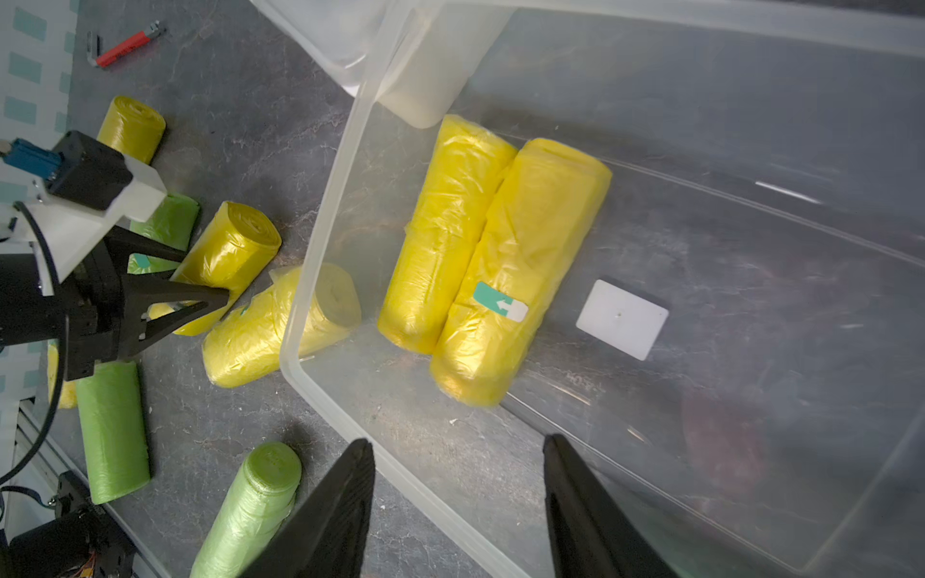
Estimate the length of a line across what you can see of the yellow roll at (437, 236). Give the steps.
Actual span ≈ 12.8 cm
Edges: (393, 342), (483, 128)
Span in the image = √((483 - 393)² + (342 - 128)²) = 232 px
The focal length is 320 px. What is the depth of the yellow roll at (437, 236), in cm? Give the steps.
Depth = focal length × actual span / span in the image = 320 × 12.8 / 232 = 17.7 cm
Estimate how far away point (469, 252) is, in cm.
19.5
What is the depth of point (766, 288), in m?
0.169
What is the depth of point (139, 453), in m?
0.388
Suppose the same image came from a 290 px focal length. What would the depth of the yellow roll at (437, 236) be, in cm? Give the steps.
Depth = focal length × actual span / span in the image = 290 × 12.8 / 232 = 16.0 cm
